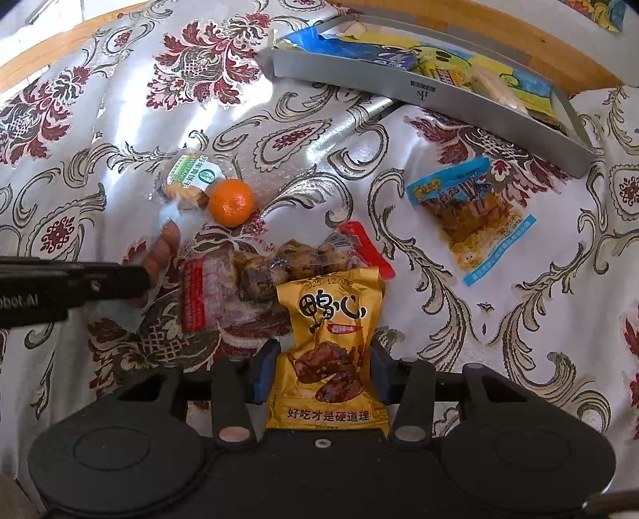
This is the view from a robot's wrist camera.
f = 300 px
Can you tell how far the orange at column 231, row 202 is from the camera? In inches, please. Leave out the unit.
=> 9
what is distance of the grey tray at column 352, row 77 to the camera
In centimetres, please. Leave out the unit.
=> 26
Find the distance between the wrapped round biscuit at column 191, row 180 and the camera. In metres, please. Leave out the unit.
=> 0.23
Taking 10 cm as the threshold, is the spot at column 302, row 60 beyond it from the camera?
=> yes
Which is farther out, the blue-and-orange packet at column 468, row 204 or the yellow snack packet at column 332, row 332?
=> blue-and-orange packet
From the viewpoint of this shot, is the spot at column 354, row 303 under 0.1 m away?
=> no
